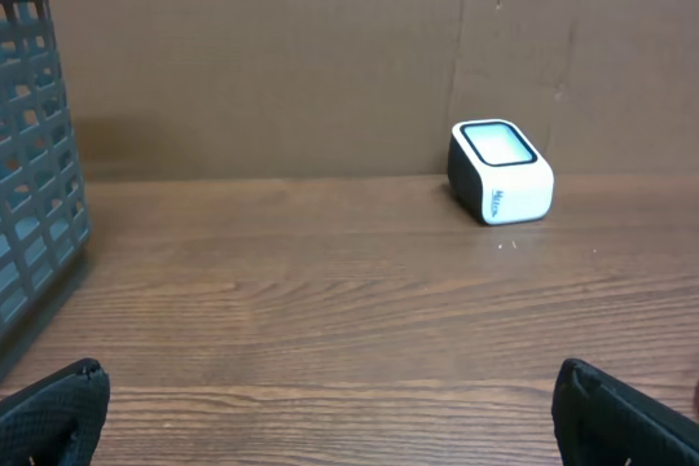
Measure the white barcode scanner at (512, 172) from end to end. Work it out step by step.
Real size ≈ 12.1 cm
Edge pixels: (448, 172), (552, 172)
Apparent size = 552 − 448 = 104 px
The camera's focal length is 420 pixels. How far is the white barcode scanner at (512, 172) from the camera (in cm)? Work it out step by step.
Distance from the camera = focal length × real size / apparent size = 420 × 12.1 / 104 = 48.9 cm
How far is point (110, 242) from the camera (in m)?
0.48
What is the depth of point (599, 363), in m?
0.31
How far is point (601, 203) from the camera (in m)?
0.53
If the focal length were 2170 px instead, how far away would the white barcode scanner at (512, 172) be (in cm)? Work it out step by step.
Distance from the camera = focal length × real size / apparent size = 2170 × 12.1 / 104 = 252.5 cm
